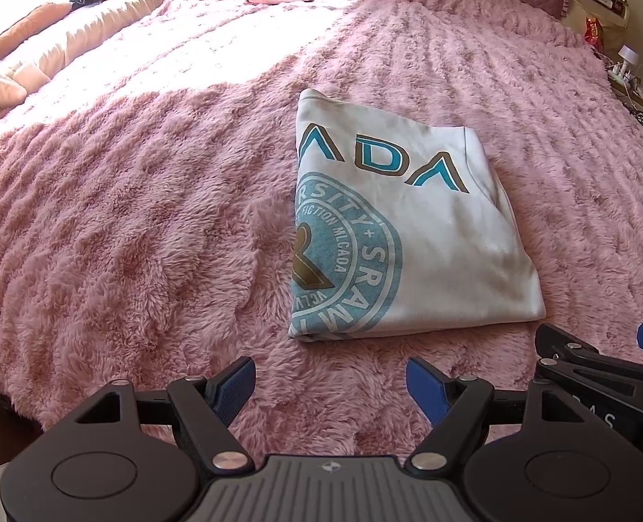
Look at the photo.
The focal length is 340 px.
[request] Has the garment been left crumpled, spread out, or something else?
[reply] Neatly folded
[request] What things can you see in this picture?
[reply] A white printed garment, a fluffy pink blanket, black gripper parts with blue pads, and some small items in the top right corner.
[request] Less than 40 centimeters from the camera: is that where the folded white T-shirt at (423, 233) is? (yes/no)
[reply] Yes.
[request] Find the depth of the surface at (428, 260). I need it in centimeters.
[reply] 29.5 centimeters.
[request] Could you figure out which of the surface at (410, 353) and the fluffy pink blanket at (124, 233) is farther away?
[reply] The fluffy pink blanket at (124, 233).
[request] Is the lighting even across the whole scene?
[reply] No, a bright patch of light washes out the upper left while the rest is more softly lit.
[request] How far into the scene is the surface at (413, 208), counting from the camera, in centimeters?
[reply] 33.7 centimeters.
